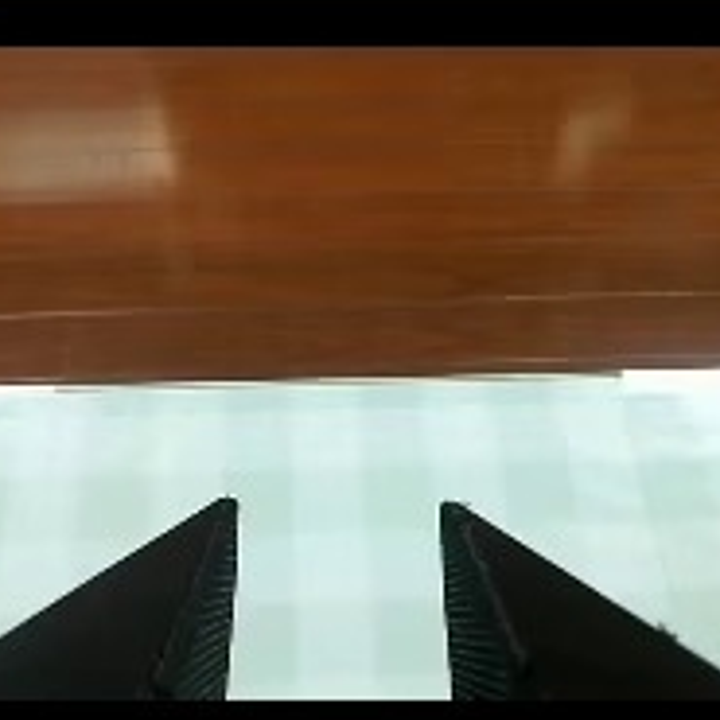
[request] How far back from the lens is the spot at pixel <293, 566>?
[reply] Around 48.8 cm.
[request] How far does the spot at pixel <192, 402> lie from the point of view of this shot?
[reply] Somewhere near 54.2 cm.
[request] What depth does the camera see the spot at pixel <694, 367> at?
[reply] The camera is 57.3 cm from the spot at pixel <694, 367>.
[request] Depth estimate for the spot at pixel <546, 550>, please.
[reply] I'd say 49.9 cm.
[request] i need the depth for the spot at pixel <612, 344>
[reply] Roughly 58.0 cm.
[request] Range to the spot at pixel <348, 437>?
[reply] 53.3 cm, roughly.
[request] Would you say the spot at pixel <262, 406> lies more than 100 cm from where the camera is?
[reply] no
